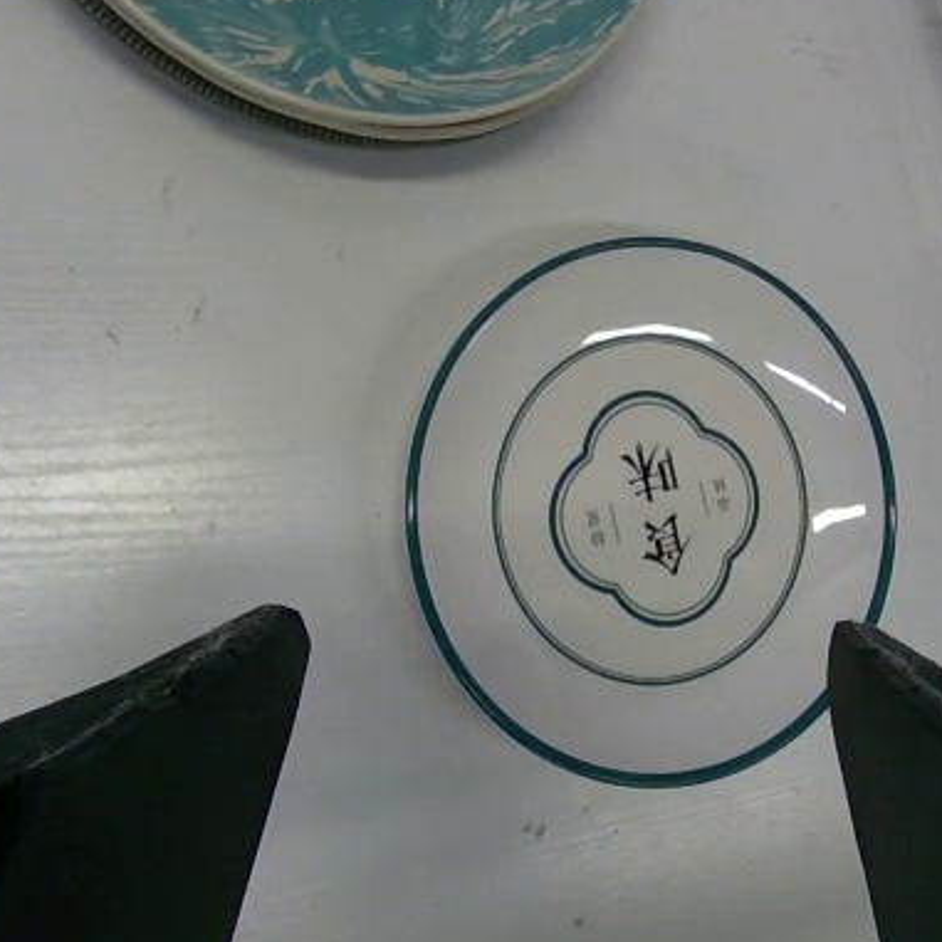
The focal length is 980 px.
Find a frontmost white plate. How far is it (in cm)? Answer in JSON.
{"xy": [651, 480], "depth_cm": 37.1}
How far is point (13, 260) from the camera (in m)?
0.29
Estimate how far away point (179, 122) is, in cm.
30.7
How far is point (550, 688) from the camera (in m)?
0.35
